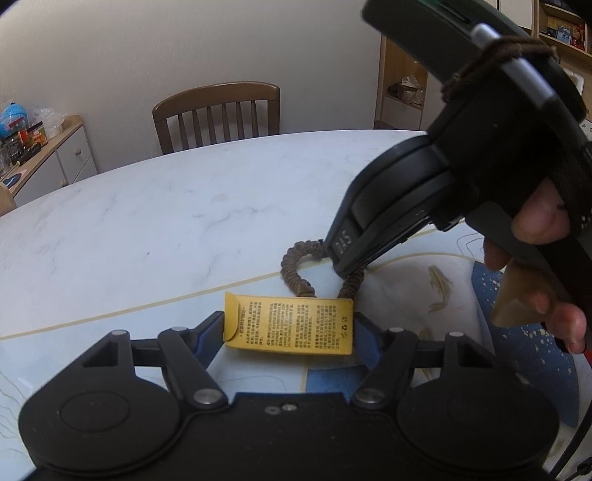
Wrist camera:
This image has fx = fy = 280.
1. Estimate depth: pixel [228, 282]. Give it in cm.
21.1 cm
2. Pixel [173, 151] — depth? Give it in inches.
34.0 in
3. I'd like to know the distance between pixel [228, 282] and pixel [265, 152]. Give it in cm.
24.9 cm
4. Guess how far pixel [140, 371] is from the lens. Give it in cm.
15.1 cm
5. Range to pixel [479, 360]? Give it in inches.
2.8 in
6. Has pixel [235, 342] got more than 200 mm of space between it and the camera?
No
